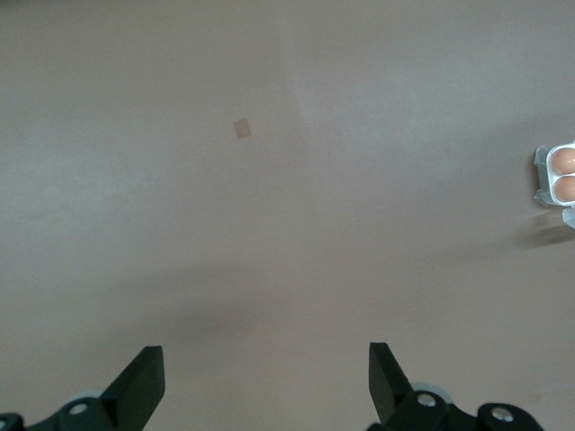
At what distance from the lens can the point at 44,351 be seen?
626 mm

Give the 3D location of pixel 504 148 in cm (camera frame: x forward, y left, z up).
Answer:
(58.4, -36.2, 12.0)

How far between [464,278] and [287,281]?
0.309 meters

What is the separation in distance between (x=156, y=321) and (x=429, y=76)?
0.630m

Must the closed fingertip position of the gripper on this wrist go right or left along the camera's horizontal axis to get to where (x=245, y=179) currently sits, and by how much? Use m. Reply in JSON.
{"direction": "left", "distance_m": 0.065}

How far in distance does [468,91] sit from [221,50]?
415 mm

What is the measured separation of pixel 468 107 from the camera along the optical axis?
57.7 centimetres

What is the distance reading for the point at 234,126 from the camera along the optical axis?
58.3 cm

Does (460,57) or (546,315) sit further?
(546,315)

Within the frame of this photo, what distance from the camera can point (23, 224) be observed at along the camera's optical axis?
602 mm

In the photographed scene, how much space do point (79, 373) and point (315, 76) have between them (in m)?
0.673

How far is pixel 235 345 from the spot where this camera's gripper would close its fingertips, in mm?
494

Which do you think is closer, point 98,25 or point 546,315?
point 98,25

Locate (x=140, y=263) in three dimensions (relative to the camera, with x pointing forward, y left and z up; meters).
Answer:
(0.608, 0.263, -0.078)

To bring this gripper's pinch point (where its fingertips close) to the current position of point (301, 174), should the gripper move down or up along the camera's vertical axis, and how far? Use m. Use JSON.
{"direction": "up", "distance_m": 0.138}

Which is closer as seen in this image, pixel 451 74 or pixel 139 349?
pixel 451 74

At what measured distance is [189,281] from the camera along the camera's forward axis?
0.611 metres

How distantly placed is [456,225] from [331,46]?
36.9 cm

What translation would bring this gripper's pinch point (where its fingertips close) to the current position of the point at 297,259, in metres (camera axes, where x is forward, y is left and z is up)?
(0.442, -0.023, -0.008)

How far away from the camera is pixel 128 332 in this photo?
0.622m

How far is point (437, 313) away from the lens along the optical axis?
2.014 feet

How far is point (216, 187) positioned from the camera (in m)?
0.594

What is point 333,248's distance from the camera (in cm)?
60.4

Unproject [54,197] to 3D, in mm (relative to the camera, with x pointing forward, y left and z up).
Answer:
(597, 408, 37)

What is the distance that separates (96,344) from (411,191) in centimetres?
62.2
